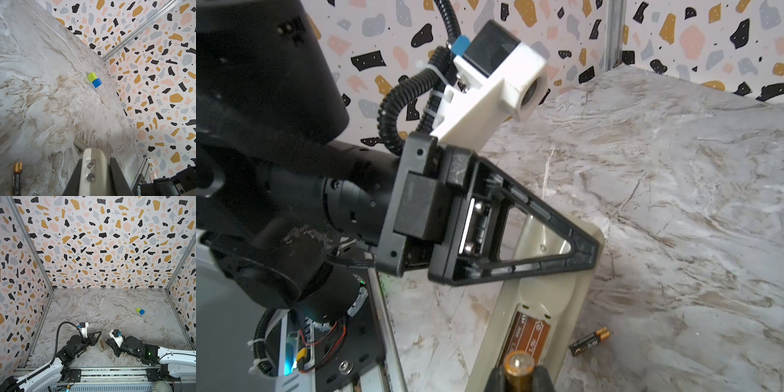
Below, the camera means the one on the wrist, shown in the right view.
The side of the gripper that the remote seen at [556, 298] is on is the right.
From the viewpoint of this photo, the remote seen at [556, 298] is 5.9 in away.
